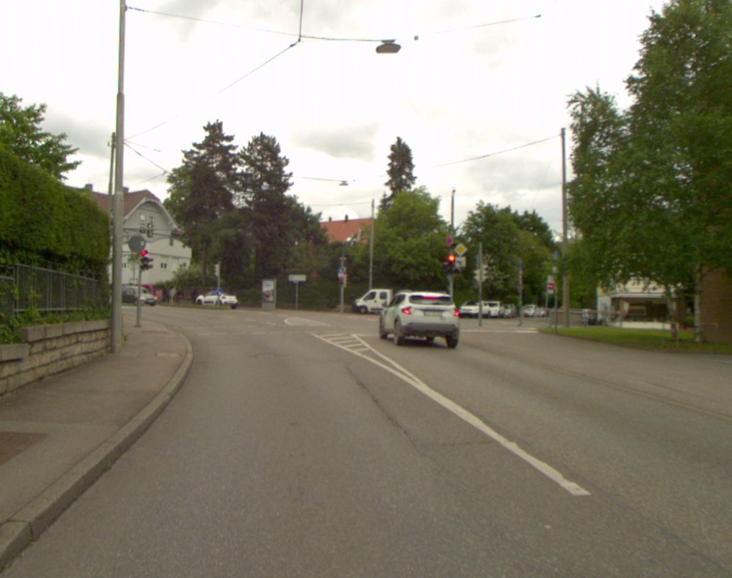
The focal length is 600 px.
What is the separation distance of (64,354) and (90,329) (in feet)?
5.18

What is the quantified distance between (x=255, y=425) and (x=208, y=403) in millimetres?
1705

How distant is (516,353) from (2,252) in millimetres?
14216

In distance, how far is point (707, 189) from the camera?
61.0 feet

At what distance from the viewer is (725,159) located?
18.2 meters

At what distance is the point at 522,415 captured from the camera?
8.64 metres

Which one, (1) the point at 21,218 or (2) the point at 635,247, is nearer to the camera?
(1) the point at 21,218

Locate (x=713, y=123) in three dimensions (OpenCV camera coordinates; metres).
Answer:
(9.26, -4.49, 18.06)

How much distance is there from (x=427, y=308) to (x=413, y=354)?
150cm

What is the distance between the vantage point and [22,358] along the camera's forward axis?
24.1 ft

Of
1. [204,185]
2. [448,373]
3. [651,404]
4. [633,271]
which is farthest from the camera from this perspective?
[204,185]

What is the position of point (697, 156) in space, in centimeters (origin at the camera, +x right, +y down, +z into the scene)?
(911, -374, 1858)

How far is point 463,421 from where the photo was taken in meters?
7.87

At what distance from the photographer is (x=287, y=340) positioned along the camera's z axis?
19.9 metres

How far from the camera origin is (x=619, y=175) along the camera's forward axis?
1876 cm

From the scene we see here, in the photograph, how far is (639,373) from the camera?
1430cm

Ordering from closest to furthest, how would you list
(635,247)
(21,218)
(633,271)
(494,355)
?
(21,218), (494,355), (635,247), (633,271)

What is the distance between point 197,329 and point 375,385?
15.9 metres

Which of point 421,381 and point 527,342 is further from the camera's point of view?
point 527,342

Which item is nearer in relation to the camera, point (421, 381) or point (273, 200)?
point (421, 381)

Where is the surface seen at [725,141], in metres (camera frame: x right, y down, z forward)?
(9.49, -3.99, 17.92)

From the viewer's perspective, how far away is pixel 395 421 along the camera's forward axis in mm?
7856

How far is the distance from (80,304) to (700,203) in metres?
18.9
